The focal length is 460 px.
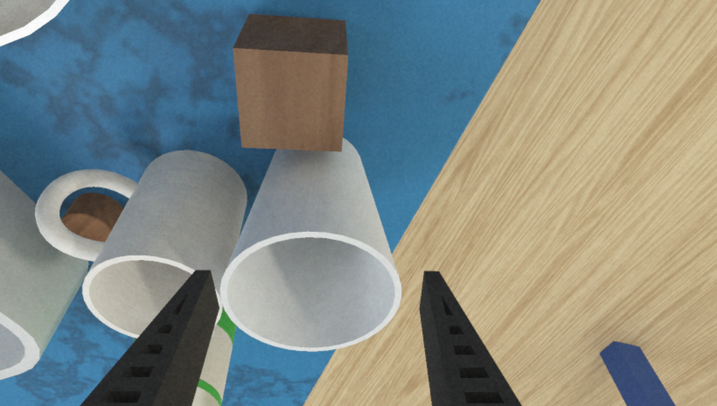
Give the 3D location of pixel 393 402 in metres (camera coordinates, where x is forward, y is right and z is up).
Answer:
(1.690, 0.131, -0.737)

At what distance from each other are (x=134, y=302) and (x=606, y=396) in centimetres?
194.9

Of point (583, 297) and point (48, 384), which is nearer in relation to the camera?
point (48, 384)

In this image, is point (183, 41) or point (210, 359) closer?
point (183, 41)

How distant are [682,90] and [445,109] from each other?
945 mm

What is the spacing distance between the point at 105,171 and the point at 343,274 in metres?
0.15

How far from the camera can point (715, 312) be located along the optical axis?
4.733 ft

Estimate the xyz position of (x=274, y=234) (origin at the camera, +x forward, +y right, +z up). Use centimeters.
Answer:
(18.8, -3.5, -1.3)

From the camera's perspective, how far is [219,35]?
0.24m

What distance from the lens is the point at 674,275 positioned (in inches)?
52.00

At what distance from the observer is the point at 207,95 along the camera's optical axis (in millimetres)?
259

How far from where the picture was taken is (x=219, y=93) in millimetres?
258

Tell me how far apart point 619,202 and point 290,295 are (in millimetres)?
1122

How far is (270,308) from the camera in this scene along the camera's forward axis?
0.24 meters

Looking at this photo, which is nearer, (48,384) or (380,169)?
(380,169)

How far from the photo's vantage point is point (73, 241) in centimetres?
22.0

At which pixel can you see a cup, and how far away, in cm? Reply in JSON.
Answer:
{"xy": [312, 271], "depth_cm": 26.8}

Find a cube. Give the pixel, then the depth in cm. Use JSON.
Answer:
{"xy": [291, 82], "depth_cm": 20.5}

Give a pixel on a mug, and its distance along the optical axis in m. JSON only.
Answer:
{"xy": [153, 225], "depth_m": 0.225}

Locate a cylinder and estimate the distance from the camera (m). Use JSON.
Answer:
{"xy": [93, 216], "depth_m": 0.280}

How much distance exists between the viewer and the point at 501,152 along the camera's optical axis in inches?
40.58
